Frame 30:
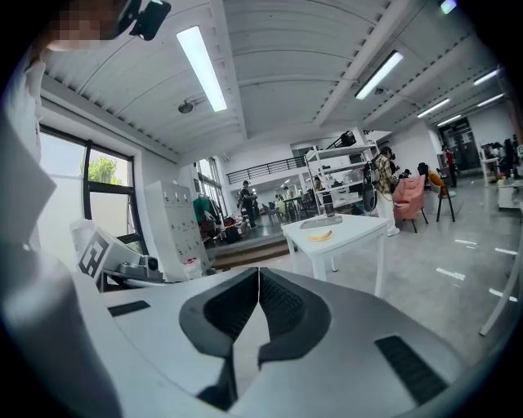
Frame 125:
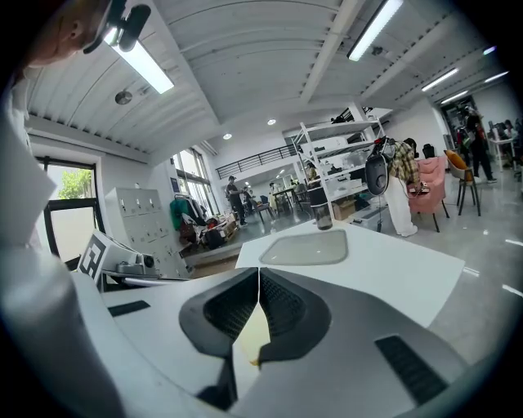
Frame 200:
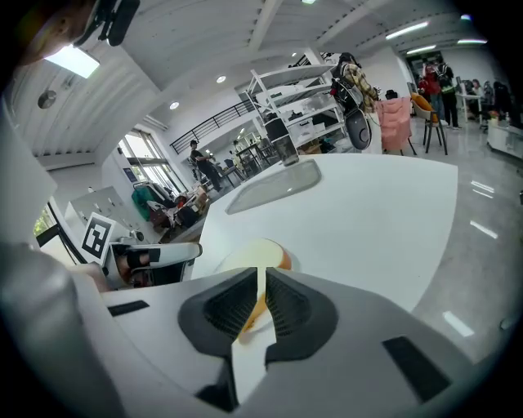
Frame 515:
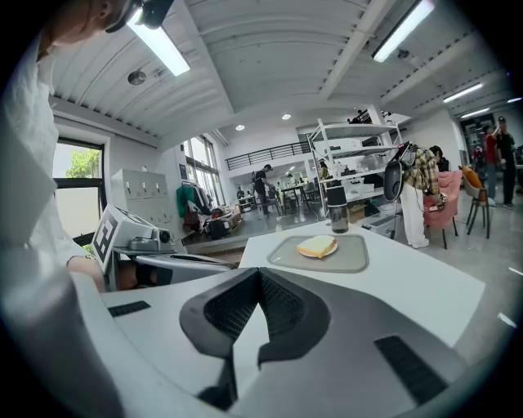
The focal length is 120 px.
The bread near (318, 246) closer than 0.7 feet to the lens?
No
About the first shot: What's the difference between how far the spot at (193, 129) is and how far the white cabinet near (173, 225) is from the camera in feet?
1.1 feet
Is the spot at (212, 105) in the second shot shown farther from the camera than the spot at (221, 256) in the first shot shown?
No
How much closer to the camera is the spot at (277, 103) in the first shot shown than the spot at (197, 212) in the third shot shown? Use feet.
2.0 feet
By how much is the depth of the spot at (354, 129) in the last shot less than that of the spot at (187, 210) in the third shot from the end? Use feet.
3.9 feet
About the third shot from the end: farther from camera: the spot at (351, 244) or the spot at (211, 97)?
The spot at (211, 97)
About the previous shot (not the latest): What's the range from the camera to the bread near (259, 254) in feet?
0.6 feet
